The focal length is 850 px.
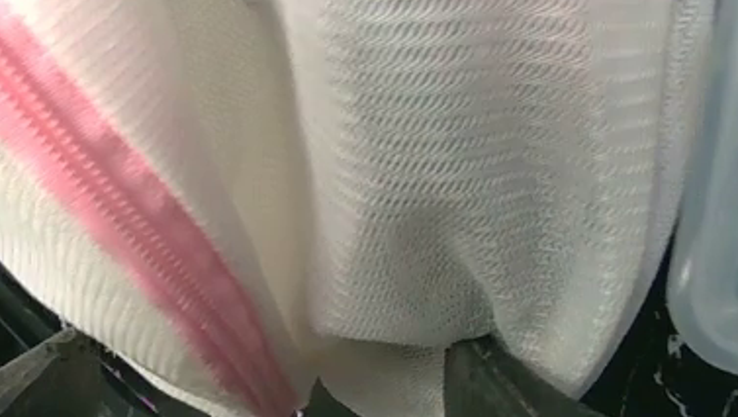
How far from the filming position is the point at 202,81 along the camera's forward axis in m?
0.104

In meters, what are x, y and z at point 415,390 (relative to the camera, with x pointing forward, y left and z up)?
(0.140, -0.007, -0.030)

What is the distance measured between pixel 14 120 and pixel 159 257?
0.023 metres

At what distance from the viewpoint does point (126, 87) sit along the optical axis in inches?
3.67

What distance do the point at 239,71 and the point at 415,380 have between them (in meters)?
0.060

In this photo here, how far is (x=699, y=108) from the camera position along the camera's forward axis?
114 mm

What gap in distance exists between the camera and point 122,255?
0.100 m

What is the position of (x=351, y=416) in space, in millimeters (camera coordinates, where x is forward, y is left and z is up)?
(229, 5, -57)

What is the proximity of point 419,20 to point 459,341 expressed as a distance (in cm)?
5.5

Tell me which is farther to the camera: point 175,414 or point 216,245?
point 175,414

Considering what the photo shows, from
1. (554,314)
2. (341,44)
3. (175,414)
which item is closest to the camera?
(341,44)

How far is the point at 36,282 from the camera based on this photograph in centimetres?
10.7

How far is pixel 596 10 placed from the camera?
0.102 metres

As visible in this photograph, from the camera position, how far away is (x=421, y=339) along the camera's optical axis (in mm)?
127

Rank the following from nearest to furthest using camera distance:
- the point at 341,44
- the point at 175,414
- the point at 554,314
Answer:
the point at 341,44, the point at 554,314, the point at 175,414

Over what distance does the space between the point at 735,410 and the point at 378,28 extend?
0.325ft

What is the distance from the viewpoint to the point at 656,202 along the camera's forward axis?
11.6cm

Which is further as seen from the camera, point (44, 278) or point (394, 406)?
point (394, 406)

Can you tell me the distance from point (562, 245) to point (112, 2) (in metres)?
0.066

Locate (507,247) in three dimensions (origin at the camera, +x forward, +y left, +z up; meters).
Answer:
(0.116, -0.018, -0.005)

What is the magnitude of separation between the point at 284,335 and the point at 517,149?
0.041m

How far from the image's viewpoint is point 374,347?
13.1 centimetres
